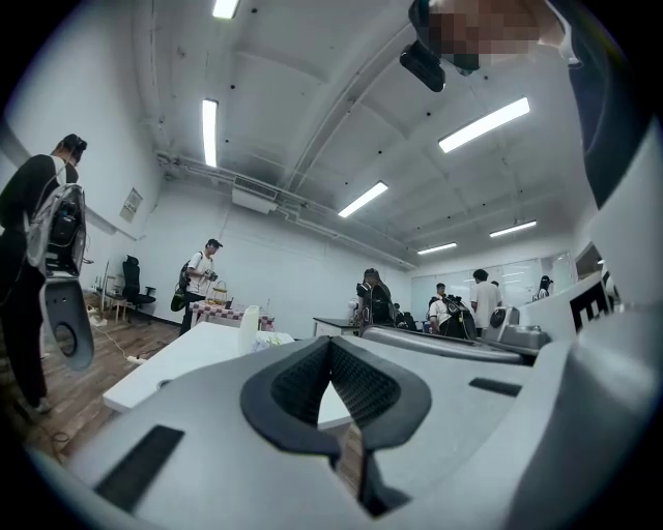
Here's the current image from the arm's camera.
farthest of the vase at (x=250, y=327) and the spot at pixel (x=425, y=254): The spot at pixel (x=425, y=254)
depth reading for the spot at pixel (x=252, y=147): 7.5 ft
distance between the vase at (x=250, y=327) and the spot at pixel (x=437, y=189): 13.8 ft
the spot at pixel (x=323, y=271) observed depth: 13.6 ft
the spot at pixel (x=366, y=147) observed depth: 7.7 ft
the spot at pixel (x=295, y=207) depth estimate: 11.2 ft
